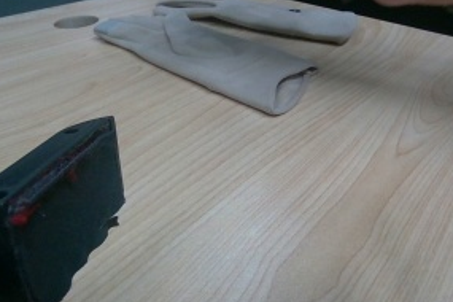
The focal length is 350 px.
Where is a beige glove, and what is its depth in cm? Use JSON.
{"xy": [321, 24], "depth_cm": 37.4}
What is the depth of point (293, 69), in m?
0.298
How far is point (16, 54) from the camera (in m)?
0.330
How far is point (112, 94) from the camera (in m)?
0.266
